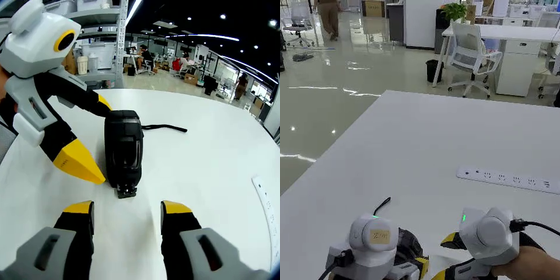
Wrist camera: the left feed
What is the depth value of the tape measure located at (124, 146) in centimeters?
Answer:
12.6 cm
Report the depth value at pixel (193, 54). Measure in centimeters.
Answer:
435.3 cm
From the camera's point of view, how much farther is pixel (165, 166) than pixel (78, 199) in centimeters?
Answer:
6.3 cm
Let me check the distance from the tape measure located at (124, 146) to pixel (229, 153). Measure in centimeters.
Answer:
27.2 cm
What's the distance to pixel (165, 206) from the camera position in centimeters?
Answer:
9.4 cm
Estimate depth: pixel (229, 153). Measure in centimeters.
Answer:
24.8 cm
